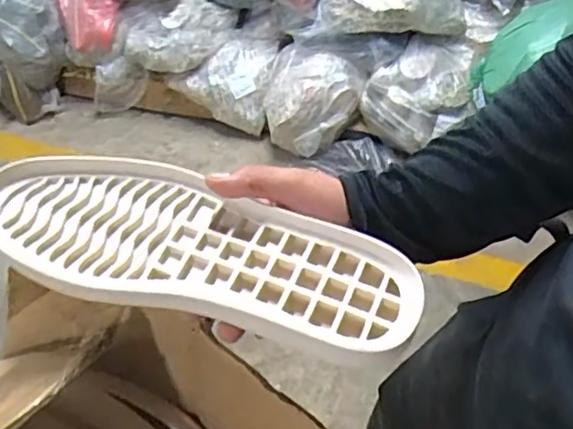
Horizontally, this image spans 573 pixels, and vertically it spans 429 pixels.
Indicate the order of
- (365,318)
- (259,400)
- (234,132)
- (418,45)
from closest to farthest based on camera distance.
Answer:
(365,318), (259,400), (418,45), (234,132)

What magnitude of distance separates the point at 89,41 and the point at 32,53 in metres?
0.15

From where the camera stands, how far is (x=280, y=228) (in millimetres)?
387

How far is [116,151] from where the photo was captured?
6.221 feet

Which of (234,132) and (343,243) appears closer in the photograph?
(343,243)

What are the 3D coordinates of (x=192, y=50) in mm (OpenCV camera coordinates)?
(-256, -455, 1676)

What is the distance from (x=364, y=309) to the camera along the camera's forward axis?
0.36 meters

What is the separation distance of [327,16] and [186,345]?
1.31 m

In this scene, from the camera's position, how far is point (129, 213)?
40.6 cm

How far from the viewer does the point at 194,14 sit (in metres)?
1.69

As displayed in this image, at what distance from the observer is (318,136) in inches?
63.99

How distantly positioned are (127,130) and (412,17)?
905mm

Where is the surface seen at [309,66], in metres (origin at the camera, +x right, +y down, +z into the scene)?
(0.064, -0.401, 1.622)

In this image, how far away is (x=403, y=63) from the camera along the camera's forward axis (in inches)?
61.35

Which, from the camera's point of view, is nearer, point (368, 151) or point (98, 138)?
point (368, 151)

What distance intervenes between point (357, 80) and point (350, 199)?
1.27 meters

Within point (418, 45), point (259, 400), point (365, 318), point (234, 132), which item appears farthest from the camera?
point (234, 132)

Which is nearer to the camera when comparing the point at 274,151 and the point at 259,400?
the point at 259,400

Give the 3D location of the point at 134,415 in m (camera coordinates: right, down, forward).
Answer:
(-0.116, 0.154, 0.487)

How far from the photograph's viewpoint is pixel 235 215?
40.1 cm

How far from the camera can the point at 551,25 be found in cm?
146.5

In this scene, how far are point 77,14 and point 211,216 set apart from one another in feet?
4.88

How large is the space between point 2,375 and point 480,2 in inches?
60.67
